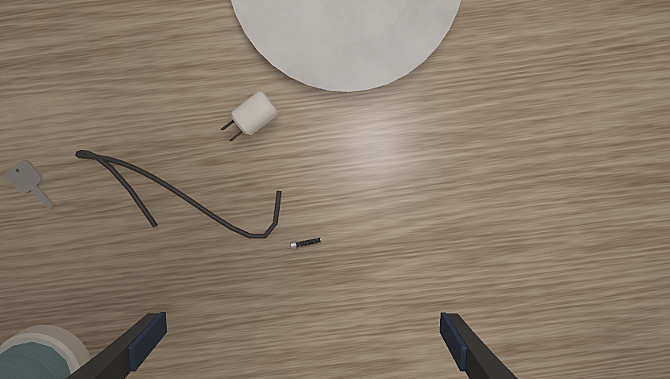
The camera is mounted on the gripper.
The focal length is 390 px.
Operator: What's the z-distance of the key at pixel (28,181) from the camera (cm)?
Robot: 37.6
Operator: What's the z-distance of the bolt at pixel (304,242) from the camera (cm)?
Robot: 38.4
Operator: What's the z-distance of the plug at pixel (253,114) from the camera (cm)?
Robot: 34.7
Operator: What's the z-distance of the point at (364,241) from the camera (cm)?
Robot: 39.1
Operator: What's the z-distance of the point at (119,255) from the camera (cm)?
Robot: 39.1
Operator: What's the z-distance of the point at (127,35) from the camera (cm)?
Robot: 36.4
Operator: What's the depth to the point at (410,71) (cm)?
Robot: 35.5
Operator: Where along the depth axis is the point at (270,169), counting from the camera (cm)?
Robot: 38.1
